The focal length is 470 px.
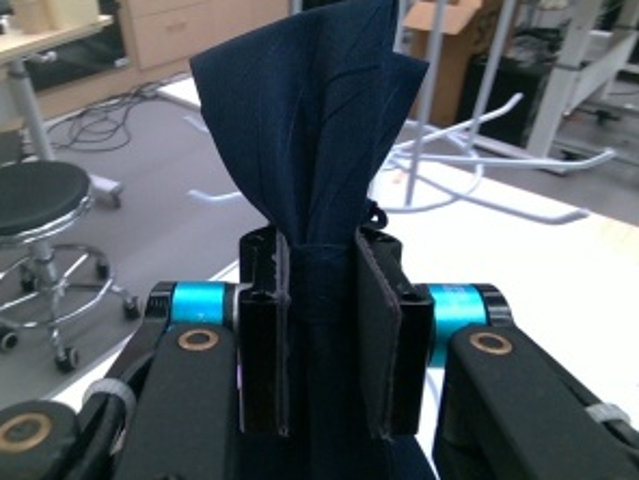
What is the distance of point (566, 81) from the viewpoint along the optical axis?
1.826 m

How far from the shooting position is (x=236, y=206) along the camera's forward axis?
174.9 centimetres

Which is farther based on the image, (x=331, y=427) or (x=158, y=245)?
(x=158, y=245)

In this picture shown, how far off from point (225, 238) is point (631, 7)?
7.050 feet

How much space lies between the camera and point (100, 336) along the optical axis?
1.207 metres

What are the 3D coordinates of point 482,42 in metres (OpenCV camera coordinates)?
(0.708, -0.869, 2.146)

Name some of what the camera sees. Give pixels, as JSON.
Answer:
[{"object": "dark navy bow tie", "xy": [314, 124]}]

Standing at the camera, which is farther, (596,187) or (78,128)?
(78,128)

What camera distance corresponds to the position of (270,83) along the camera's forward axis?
85 mm

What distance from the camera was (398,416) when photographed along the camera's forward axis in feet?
0.260

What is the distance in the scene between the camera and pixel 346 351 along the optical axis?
0.292 feet

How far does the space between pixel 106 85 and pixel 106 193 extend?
1.169 m

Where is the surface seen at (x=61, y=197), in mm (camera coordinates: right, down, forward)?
(-565, -93, 972)

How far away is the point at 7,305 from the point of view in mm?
1115

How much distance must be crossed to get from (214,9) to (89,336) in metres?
2.343

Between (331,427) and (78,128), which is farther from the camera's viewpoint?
(78,128)

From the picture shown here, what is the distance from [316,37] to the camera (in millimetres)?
85

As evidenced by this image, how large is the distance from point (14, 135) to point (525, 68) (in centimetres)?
223.2
